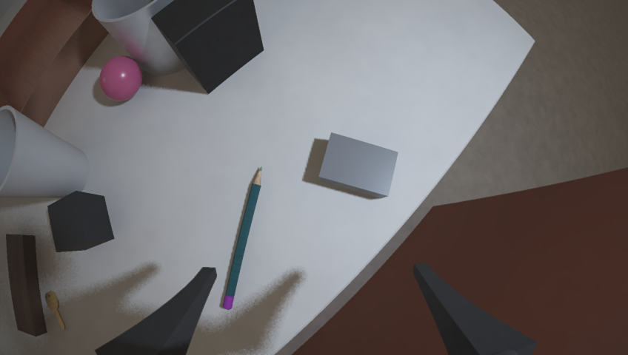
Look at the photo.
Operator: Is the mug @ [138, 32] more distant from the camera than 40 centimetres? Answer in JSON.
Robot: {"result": false}
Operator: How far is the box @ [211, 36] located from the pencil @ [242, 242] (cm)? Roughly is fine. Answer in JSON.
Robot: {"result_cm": 15}
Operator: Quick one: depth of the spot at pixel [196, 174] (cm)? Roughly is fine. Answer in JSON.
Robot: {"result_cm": 23}
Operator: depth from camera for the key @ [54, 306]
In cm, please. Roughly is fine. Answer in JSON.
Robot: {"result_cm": 20}
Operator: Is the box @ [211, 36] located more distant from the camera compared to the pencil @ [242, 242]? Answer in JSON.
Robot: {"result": false}
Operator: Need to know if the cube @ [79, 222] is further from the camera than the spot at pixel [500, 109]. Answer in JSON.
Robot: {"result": false}
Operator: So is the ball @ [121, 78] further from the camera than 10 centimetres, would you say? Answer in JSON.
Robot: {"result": true}
